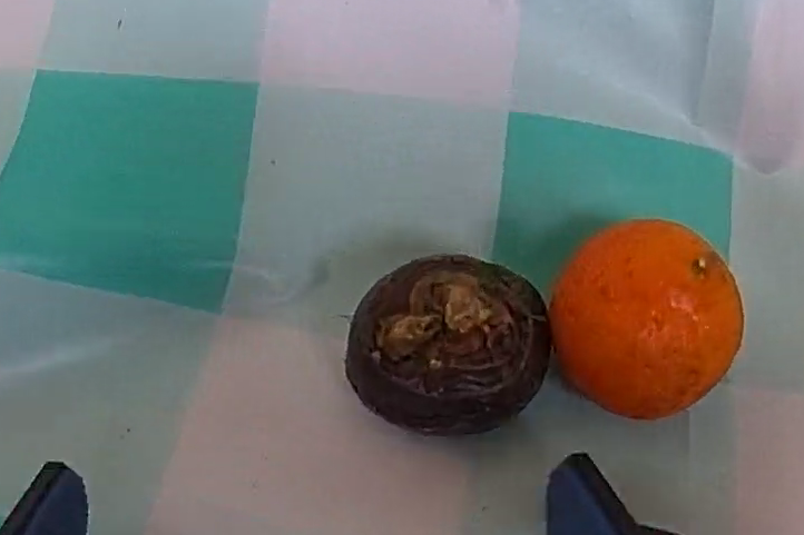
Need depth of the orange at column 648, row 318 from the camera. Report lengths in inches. 4.2 inches or so.
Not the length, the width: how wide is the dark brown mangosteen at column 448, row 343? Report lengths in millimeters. 37 millimeters wide.
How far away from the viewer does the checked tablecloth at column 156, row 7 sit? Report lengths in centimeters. Somewhere near 15.2 centimeters.
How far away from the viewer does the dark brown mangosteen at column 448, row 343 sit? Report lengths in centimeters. That's 11.8 centimeters.
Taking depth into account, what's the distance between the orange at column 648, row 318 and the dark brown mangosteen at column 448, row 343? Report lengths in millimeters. I'd say 36 millimeters.
